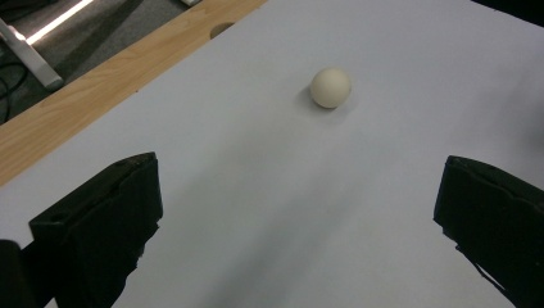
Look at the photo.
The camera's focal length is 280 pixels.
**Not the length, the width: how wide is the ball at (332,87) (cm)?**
The ball at (332,87): about 4.0 cm.

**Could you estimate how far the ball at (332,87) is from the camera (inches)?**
Roughly 10.6 in from the viewpoint.

